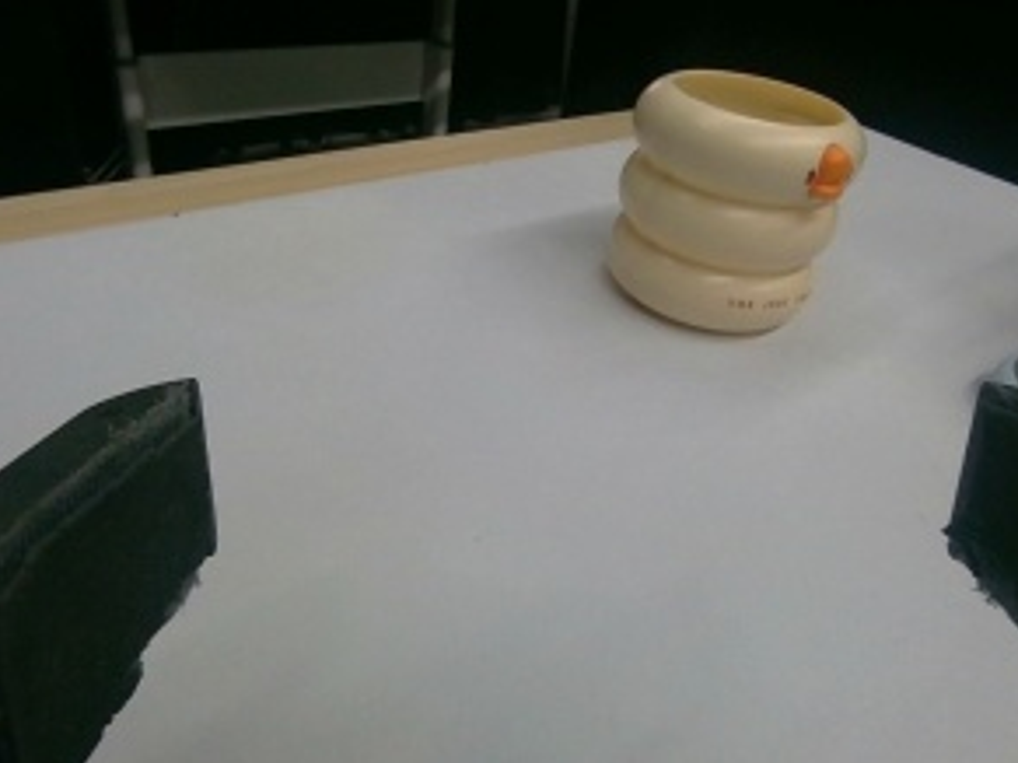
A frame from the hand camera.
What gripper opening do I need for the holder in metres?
Roughly 0.096 m
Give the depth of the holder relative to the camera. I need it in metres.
Roughly 0.315 m
